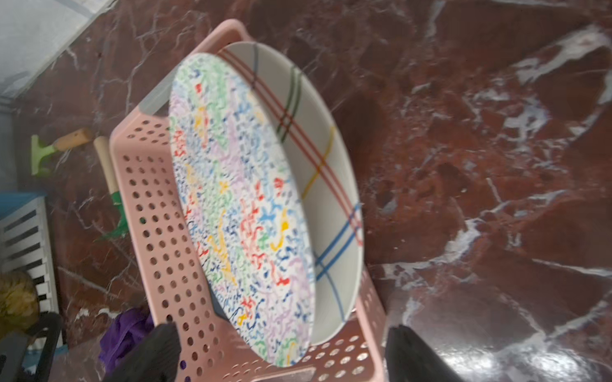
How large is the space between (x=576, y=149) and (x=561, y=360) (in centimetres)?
14.2

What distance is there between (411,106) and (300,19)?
0.482 feet

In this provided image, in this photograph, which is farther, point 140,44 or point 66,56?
point 66,56

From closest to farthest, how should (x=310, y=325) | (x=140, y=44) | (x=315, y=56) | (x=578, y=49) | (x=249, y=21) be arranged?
(x=310, y=325) → (x=578, y=49) → (x=315, y=56) → (x=249, y=21) → (x=140, y=44)

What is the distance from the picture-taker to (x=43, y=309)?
50.1cm

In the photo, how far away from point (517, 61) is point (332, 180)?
6.90 inches

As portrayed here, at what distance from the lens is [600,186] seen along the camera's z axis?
0.690 ft

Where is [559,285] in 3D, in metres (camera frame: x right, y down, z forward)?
(0.182, 0.063, 0.221)

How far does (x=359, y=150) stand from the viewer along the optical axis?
0.893ft

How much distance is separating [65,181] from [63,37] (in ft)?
0.857

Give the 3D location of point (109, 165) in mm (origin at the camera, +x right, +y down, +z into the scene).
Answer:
(-311, -37, 409)

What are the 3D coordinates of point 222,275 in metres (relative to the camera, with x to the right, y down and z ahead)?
(-0.097, 0.091, 0.317)

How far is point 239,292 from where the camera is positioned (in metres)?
0.286

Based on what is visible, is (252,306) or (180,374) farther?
(180,374)

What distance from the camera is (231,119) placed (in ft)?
0.658

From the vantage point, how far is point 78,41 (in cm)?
46.3

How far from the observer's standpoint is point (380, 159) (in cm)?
26.5

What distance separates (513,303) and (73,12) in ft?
2.405

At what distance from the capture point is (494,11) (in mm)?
227

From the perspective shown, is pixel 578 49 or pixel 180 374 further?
pixel 180 374

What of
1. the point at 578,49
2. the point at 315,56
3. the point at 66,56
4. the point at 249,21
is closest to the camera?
the point at 578,49

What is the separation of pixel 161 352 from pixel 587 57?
301mm

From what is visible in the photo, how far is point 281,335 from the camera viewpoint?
0.222 meters
